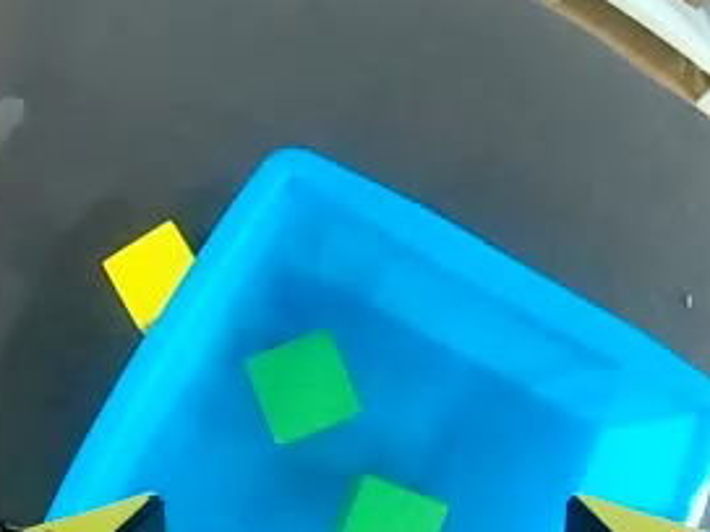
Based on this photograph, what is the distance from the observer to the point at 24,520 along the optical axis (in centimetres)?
17.4

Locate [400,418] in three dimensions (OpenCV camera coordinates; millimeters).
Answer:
(16, 56, 196)

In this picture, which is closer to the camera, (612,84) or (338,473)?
(338,473)

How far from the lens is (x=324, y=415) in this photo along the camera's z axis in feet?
0.548

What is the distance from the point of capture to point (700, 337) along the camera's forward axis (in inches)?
9.01

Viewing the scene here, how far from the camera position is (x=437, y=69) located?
10.38 inches

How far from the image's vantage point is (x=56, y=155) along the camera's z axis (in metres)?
0.229

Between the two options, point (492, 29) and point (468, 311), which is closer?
point (468, 311)

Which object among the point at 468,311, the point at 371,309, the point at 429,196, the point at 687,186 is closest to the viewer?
the point at 468,311

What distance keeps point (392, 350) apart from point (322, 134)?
10.3 cm

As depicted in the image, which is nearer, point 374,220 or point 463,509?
point 374,220

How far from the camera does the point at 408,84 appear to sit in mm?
258

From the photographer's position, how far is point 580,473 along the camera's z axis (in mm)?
193

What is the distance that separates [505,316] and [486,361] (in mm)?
46

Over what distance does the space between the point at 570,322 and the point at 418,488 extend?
85 millimetres

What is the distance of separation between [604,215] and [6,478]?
290mm

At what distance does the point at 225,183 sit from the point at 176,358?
104mm

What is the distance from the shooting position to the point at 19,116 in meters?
0.234

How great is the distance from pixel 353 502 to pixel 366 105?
0.571ft

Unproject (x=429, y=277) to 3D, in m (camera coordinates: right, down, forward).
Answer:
(0.022, 0.003, 0.166)

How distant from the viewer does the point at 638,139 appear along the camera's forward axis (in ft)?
0.868

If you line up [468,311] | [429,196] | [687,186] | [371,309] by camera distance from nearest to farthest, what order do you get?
[468,311], [371,309], [429,196], [687,186]

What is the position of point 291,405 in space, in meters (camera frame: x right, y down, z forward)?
(-0.020, 0.043, 0.168)
